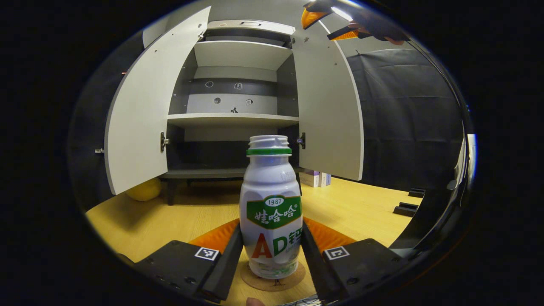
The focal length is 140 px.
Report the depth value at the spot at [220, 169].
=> 43.5 centimeters
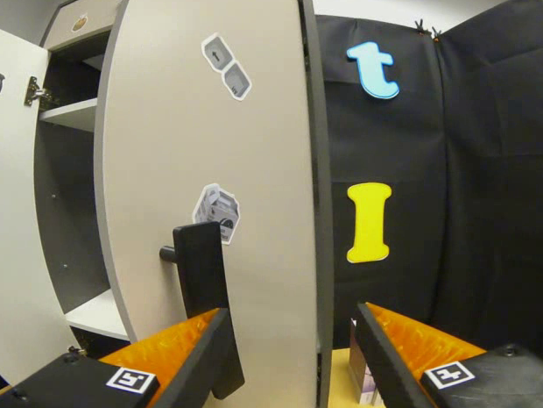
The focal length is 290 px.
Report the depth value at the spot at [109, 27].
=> 31.4 centimeters
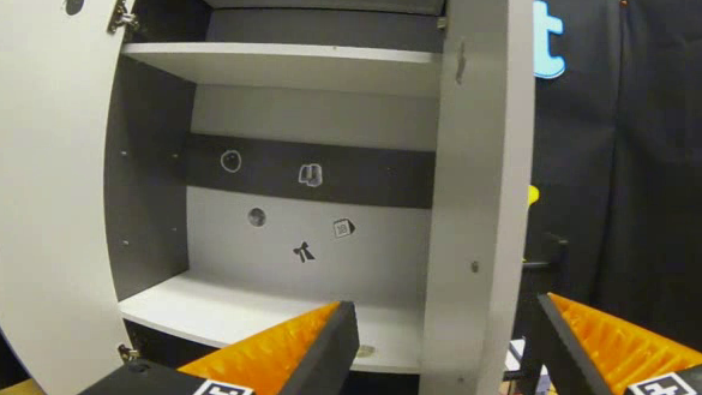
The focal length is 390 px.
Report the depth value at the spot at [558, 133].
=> 94.1 centimeters
